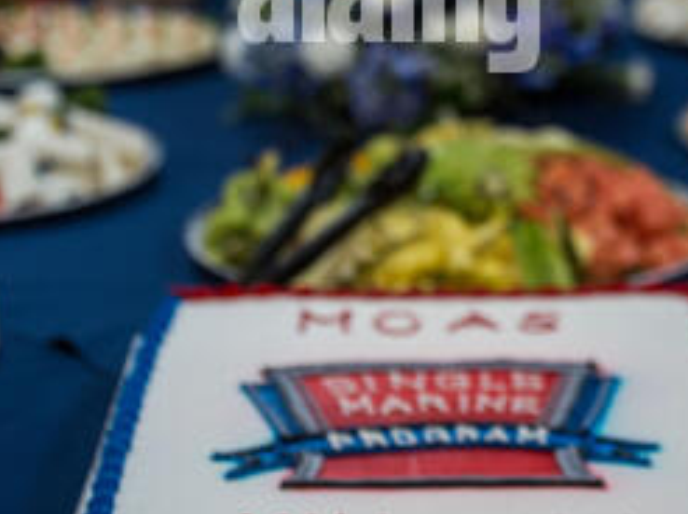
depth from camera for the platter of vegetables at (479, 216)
Estimated at 6.8ft.

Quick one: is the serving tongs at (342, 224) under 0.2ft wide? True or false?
True

